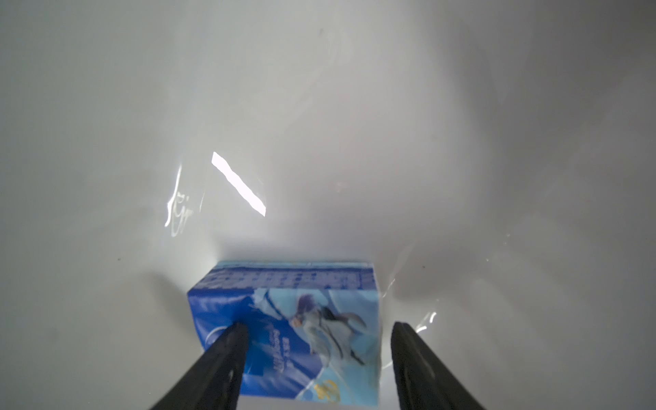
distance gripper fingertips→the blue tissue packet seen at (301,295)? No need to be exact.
approximately 2 centimeters
